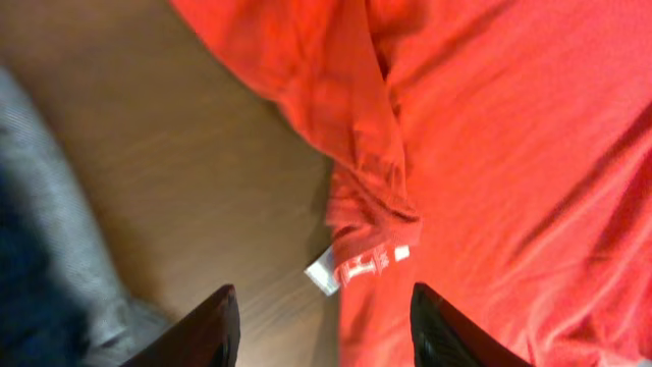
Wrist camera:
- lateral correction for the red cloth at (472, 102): Right.
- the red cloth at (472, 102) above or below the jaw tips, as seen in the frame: Above.
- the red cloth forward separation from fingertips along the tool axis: 23.2 cm.
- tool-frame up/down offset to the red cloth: Up by 0.7 cm.
